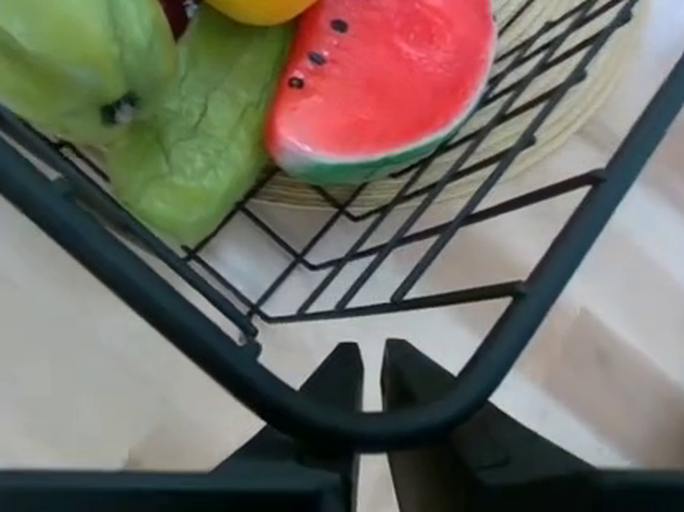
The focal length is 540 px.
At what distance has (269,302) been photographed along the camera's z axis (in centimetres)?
19.5

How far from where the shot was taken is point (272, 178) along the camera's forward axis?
202mm

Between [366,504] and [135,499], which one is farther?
[366,504]

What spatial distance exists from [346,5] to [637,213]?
0.584 feet

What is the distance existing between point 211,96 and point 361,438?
12.0 centimetres

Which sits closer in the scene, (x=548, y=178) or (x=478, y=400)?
(x=478, y=400)

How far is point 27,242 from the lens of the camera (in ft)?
0.567

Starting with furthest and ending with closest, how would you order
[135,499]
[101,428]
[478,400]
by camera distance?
[101,428], [478,400], [135,499]

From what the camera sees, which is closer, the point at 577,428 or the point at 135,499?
the point at 135,499

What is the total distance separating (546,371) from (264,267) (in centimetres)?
12.5

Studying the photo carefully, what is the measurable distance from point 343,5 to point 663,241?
0.639 ft

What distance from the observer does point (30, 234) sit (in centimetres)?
17.3

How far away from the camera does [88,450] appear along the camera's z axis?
6.50 inches

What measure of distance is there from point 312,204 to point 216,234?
38 millimetres

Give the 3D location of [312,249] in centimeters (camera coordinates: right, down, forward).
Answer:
(-1.2, -0.2, 20.4)

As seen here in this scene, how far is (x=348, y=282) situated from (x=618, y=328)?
0.128m

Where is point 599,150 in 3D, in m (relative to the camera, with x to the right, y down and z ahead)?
(0.122, -0.050, 0.261)

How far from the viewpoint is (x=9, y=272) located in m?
0.169

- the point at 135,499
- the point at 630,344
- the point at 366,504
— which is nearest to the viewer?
the point at 135,499

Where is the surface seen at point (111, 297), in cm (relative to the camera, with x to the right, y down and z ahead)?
(-7.8, 1.4, 17.7)

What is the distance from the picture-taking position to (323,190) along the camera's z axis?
20.7 centimetres

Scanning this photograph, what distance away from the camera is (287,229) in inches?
7.97

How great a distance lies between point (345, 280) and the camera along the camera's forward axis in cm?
20.6
